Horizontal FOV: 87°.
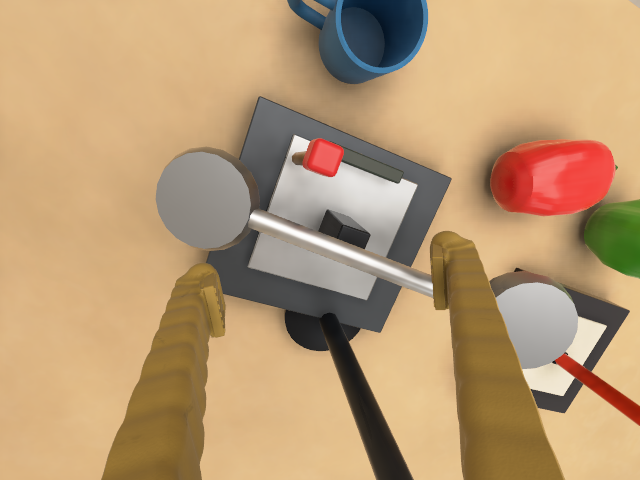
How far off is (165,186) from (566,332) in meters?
0.304

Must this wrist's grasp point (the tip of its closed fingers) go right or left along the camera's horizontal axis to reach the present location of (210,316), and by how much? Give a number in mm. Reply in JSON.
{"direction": "left", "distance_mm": 67}

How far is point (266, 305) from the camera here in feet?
1.302

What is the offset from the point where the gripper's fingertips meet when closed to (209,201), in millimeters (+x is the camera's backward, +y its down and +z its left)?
(-3, -51, 81)

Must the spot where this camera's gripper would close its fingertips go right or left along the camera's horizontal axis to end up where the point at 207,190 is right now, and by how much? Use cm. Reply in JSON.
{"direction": "left", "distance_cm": 8.2}

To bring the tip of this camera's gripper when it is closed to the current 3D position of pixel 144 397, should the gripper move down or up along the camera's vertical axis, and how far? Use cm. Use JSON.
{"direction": "down", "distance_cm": 2.5}

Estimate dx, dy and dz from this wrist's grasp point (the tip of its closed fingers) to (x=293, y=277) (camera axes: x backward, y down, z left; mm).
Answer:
(-122, 16, 31)

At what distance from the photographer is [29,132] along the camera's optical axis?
0.990ft

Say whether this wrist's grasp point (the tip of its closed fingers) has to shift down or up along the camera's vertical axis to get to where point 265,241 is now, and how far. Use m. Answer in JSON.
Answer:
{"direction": "up", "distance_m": 0.022}

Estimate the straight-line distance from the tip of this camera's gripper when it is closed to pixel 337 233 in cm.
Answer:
6.2

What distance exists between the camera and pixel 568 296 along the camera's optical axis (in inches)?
9.37

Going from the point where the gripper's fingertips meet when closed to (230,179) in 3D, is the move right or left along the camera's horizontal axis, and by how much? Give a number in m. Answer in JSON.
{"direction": "left", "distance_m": 0.065}

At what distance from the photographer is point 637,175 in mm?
445

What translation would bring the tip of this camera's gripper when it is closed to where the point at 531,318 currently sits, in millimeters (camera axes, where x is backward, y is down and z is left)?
(-9, 32, -148)

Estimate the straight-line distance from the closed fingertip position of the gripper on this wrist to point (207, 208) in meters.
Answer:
0.095

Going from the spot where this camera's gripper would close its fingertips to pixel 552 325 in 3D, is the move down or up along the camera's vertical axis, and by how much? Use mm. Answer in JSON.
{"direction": "down", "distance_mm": 37}

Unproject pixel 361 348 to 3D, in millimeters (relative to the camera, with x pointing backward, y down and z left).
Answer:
(-442, 142, -54)

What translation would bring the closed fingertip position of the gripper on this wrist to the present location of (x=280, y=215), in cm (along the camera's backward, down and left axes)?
(-10.0, -4.8, 4.2)
